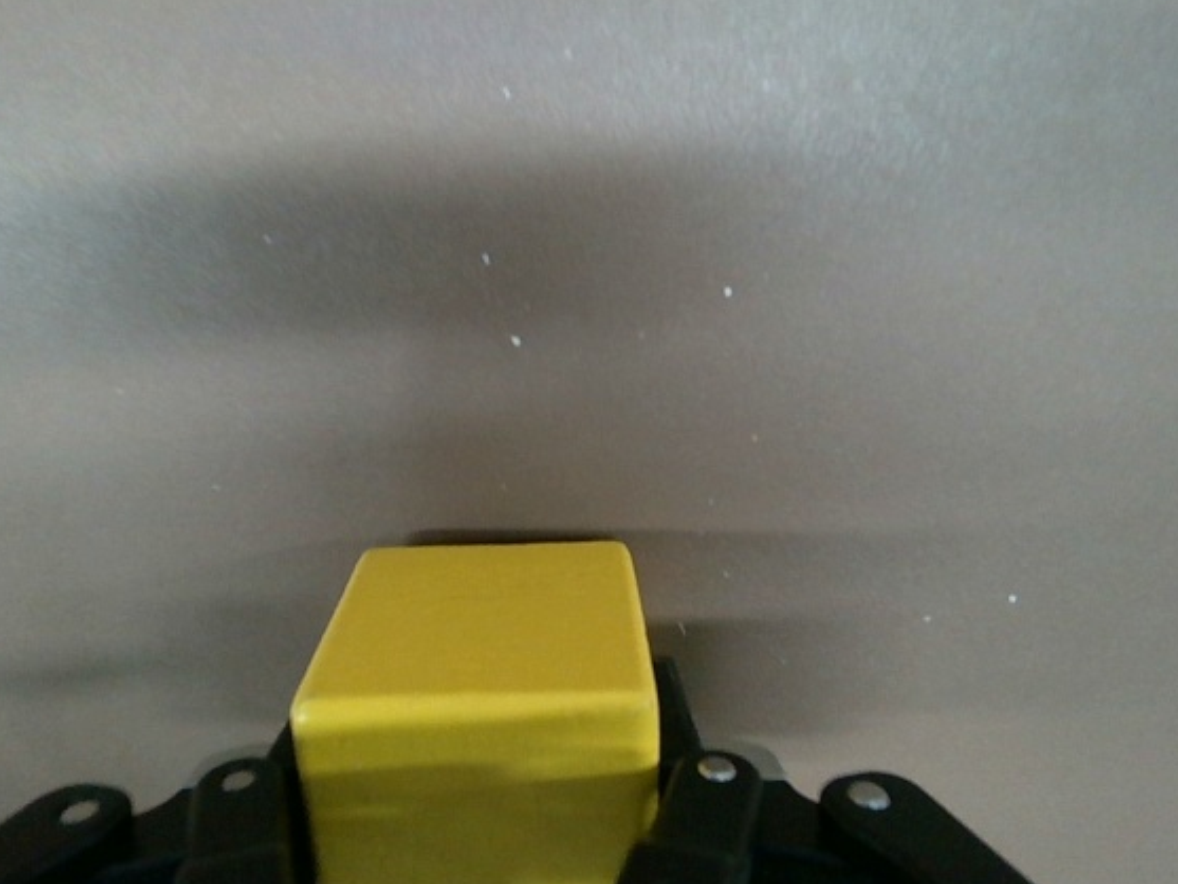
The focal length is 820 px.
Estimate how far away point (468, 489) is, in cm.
16.2
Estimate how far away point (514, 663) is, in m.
0.12
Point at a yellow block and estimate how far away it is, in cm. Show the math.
Location: (474, 720)
Edges: (292, 723), (658, 723)
Size in pixels = 658 - 292 = 366 px
Physical size ≈ 5.2 cm
Distance from the camera = focal length × physical size / size in pixels = 820 × 5.2 / 366 = 11.7 cm
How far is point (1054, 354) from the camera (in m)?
0.14
